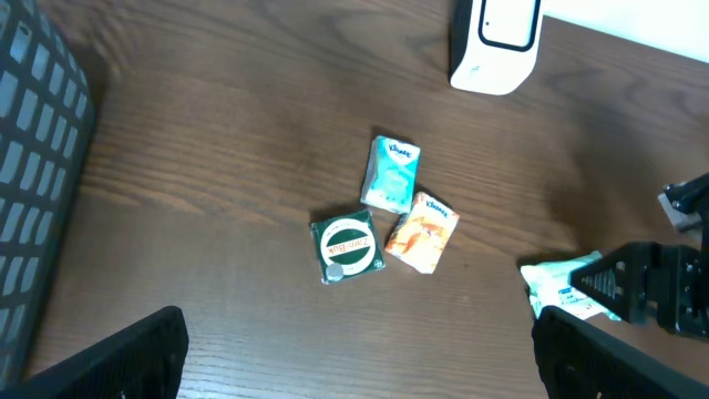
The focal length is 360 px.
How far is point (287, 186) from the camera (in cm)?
38.5
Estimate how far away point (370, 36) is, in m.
0.442
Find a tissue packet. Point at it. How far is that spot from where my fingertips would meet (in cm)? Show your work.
Where the fingertips would meet: pixel (354, 327), depth ≈ 9.5 cm
Tissue packet: pixel (390, 178), depth ≈ 37.5 cm
Ahead = object depth − fingertip depth = 37.5 − 9.5 = 28.0 cm
Right of the fingertips ≈ 3.5 cm
Down from the fingertips ≈ -5.6 cm
Distance = √(ahead² + right² + down²) = √(28.0² + 3.5² + (-5.6)²) = 28.8 cm
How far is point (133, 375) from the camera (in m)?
0.079
